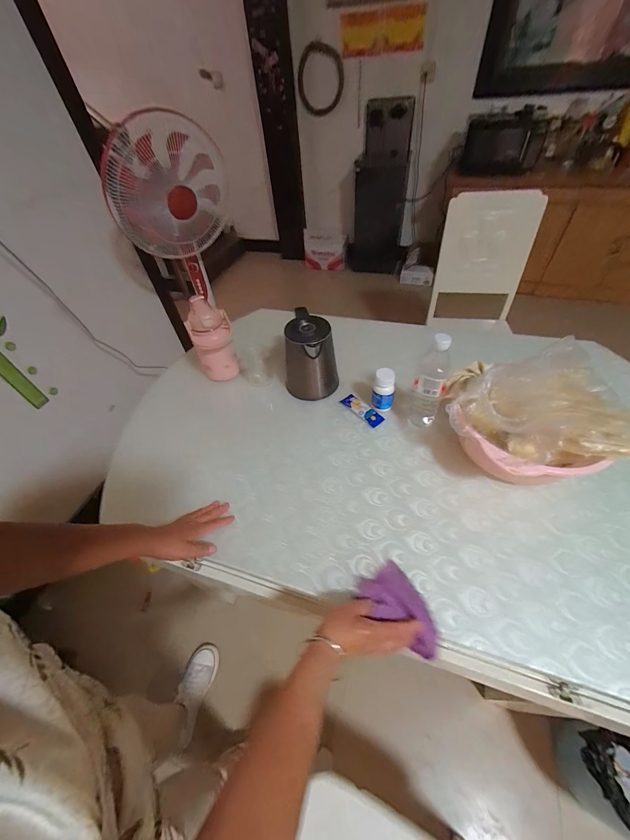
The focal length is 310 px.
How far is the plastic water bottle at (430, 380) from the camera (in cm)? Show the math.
Edges: (445, 333), (416, 426)
True span ≈ 21.2 cm
Span in the image = √((445 − 416)² + (426 − 333)²) = 97 px
Distance from the camera = focal length × true span / span in the image = 310 × 21.2 / 97 = 67.8 cm
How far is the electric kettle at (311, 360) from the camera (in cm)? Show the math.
Edges: (303, 307), (307, 401)
True span ≈ 24.3 cm
Span in the image = √((307 − 303)² + (401 − 307)²) = 94 px
Distance from the camera = focal length × true span / span in the image = 310 × 24.3 / 94 = 80.1 cm
